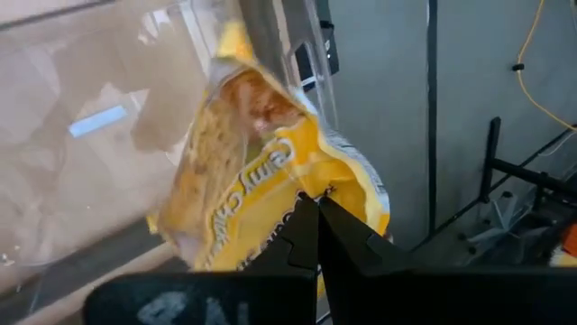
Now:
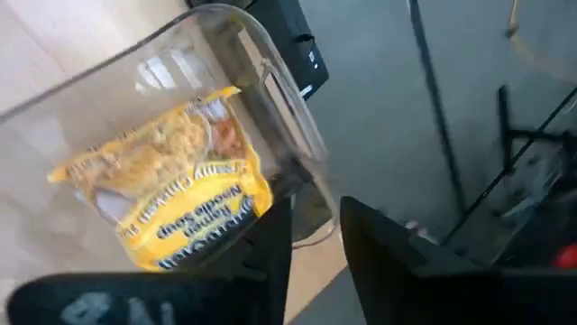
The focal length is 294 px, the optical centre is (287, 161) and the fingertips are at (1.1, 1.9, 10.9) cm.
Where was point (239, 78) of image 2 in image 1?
[263, 45]
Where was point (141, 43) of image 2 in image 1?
out of view
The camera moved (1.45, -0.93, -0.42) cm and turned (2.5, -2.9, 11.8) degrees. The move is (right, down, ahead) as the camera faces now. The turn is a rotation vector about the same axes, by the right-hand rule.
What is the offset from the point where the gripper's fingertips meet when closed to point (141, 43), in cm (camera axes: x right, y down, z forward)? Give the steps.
In image 1: out of view, so can't triangulate
Depth by eye ≈ 21.5 cm
Right of the camera = (x - centre x) · depth / focal length = (141 - 287) · 21.5 / 294 = -10.7 cm
Down from the camera = (y - centre y) · depth / focal length = (43 - 161) · 21.5 / 294 = -8.6 cm
From the fingertips = (right, down, depth) - fingertips = (-10.7, -8.6, 21.5) - (1.1, 1.9, 10.9) = (-11.8, -10.5, 10.6) cm
Between the fingers? no
